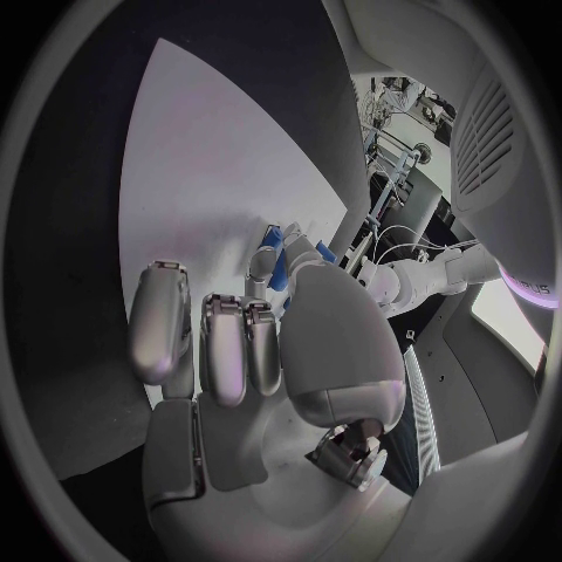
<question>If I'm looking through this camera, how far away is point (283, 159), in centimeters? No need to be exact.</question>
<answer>Roughly 13 centimeters.</answer>
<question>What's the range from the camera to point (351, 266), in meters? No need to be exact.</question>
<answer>It's about 1.39 meters away.</answer>
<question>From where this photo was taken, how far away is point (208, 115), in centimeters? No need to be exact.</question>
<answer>I'd estimate 7 centimeters.</answer>
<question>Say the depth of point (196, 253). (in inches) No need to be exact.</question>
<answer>4 inches.</answer>
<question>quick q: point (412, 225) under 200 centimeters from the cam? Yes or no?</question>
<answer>Yes.</answer>
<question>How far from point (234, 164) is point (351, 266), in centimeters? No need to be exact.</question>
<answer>Roughly 148 centimeters.</answer>
